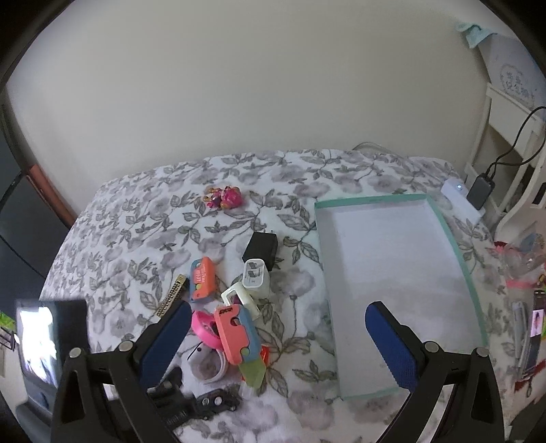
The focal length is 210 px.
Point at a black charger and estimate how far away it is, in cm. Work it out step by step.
Location: (261, 250)
Opposite edges: (247, 244), (276, 254)
Apparent size = √((276 - 247)² + (254 - 244)²) = 31 px
Actual size ≈ 4.6 cm
Distance from the camera = focal length × actual size / apparent size = 210 × 4.6 / 31 = 31.2 cm
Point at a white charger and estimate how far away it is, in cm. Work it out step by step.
Location: (256, 276)
Opposite edges: (255, 258), (255, 298)
Apparent size = 298 - 258 = 40 px
Actual size ≈ 5.5 cm
Distance from the camera = focal length × actual size / apparent size = 210 × 5.5 / 40 = 28.9 cm
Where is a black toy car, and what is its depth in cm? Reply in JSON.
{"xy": [215, 402], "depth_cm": 18.6}
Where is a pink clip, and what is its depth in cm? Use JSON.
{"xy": [205, 325], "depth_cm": 23.1}
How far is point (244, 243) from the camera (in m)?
0.356
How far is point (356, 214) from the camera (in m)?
0.352
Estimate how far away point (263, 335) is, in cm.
26.2
